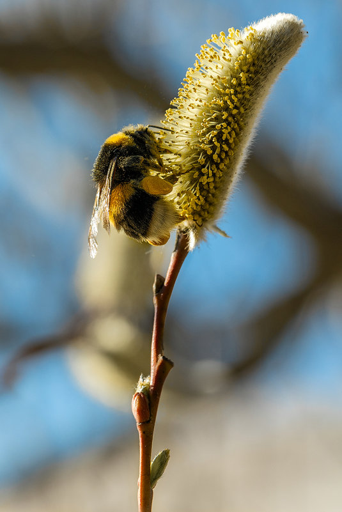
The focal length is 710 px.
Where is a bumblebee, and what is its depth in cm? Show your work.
Position in the image: (132, 188)
Opposite edges: (126, 127), (137, 240)
Size in pixels = √((137 - 126)² + (240 - 127)²) = 114 px
Actual size ≈ 1.8 cm
Distance from the camera = focal length · actual size / size in pixels = 710 · 1.8 / 114 = 11.2 cm
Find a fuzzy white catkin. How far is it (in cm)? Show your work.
Position in the image: (223, 115)
Opposite edges: (181, 226), (267, 17)
Size in pixels = √((267 - 181)² + (226 - 17)²) = 226 px
Actual size ≈ 3.6 cm
Distance from the camera = focal length · actual size / size in pixels = 710 · 3.6 / 226 = 11.3 cm
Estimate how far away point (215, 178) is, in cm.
11.1
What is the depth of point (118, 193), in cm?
11.2
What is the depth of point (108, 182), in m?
0.11
